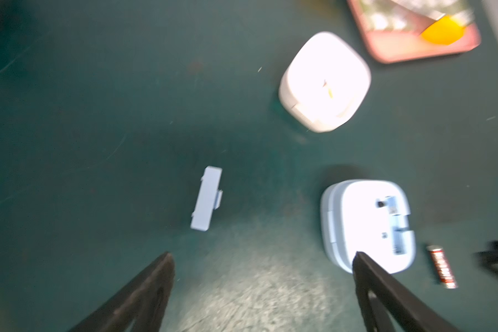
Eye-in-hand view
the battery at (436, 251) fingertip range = 28.0cm
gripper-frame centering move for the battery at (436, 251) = right 22.8cm / down 12.3cm
